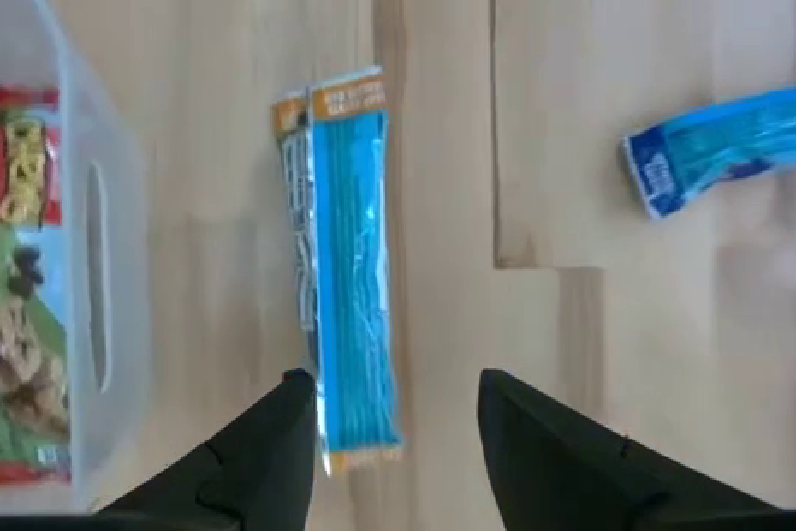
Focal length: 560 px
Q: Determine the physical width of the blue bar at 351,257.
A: about 32 mm
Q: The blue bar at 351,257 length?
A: about 131 mm
